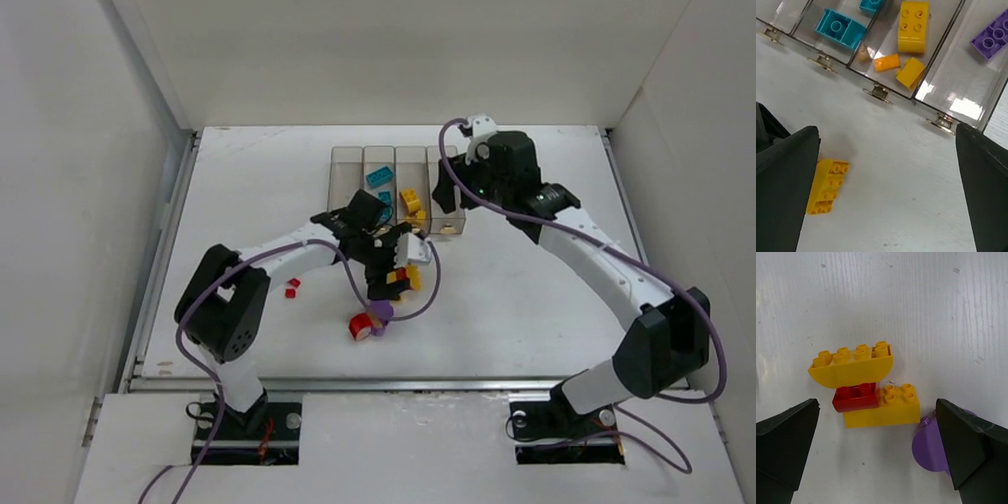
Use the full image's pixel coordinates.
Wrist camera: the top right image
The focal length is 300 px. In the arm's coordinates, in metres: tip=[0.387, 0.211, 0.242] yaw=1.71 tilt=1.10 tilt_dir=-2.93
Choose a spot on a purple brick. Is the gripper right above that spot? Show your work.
Purple brick: pixel (999, 31)
Spot straight below the gripper: (917, 146)
Gap right in the image ≈ 0.101 m
Gap up in the image ≈ 0.129 m
Image right, in the arm's axes = (cos(yaw), sin(yaw)) = (cos(1.71), sin(1.71)) = (-0.139, 0.990)
Image up, in the arm's axes = (-sin(yaw), cos(yaw)) = (-0.990, -0.139)
Move = gap right × image right + gap up × image up = 0.101 × (-0.139, 0.990) + 0.129 × (-0.990, -0.139) = (-0.142, 0.082) m
Target = tip + move = (0.387, 0.211) + (-0.142, 0.082) = (0.245, 0.293) m
Distance to move = √((-0.142)² + 0.082²) = 0.164 m
Lined up (within 0.02 m)? 0.164 ≥ 0.02, so no
